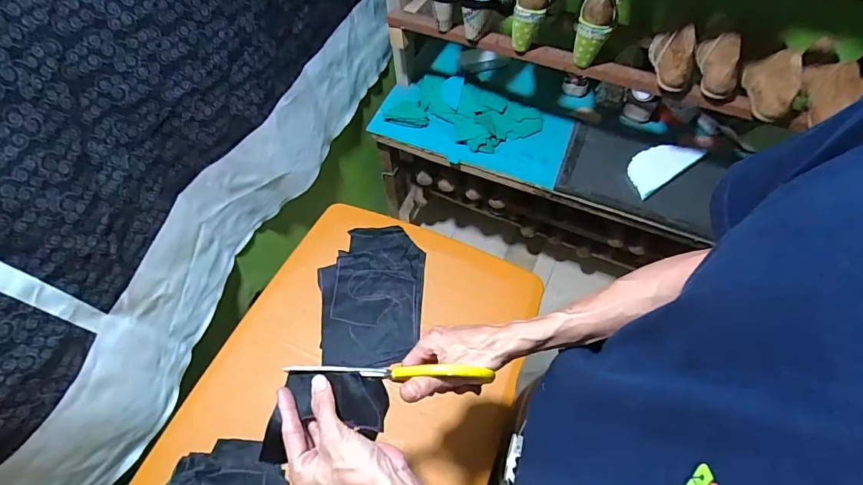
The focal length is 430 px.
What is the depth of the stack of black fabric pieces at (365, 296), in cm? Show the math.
Opposite edges: (371, 227), (371, 367)
Physical size ≈ 26.0 cm
Size in pixels = 367 − 227 = 140 px
Distance from the camera = focal length × physical size / size in pixels = 430 × 26.0 / 140 = 79.9 cm
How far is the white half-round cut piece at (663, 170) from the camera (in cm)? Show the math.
Opposite edges: (640, 198), (705, 151)
Physical size ≈ 20.2 cm
Size in pixels = √((705 − 640)² + (198 − 151)²) = 80 px
Distance from the camera = focal length × physical size / size in pixels = 430 × 20.2 / 80 = 108.6 cm
